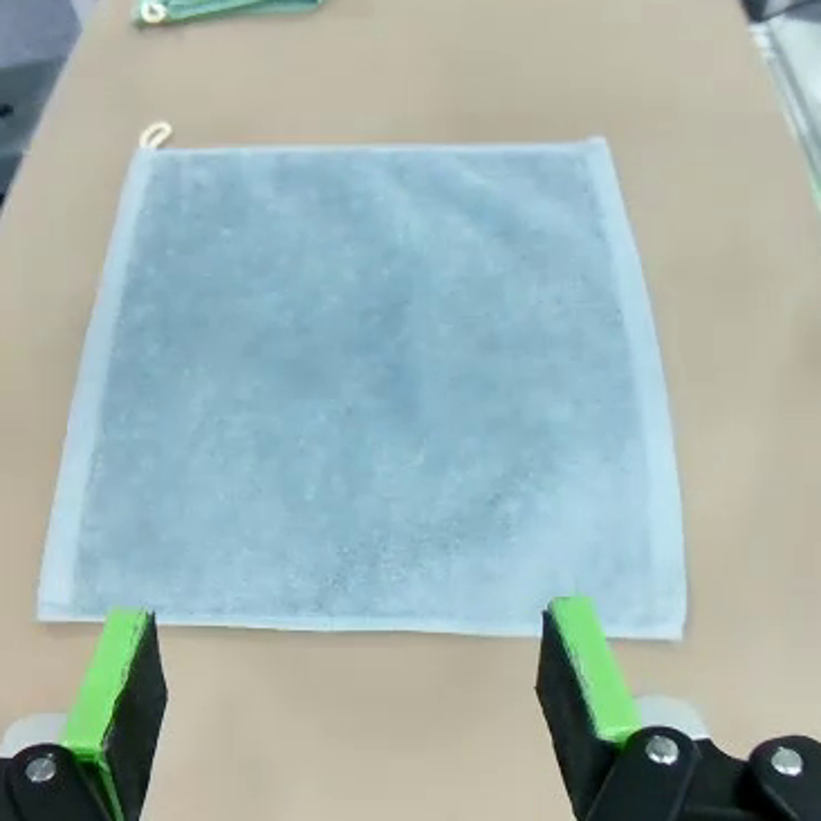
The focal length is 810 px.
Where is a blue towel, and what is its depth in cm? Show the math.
Location: (371, 404)
Endpoints: (80, 376), (665, 391)
Apparent size = sqrt((665 - 80)^2 + (391 - 376)^2) = 585 px
True size: about 35.0 cm
Depth = focal length * true size / apparent size = 810 * 35.0 / 585 = 48.5 cm
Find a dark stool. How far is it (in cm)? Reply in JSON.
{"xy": [12, 95], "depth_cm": 133.7}
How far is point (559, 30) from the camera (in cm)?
60.4
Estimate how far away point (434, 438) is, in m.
0.446
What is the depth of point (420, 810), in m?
0.357
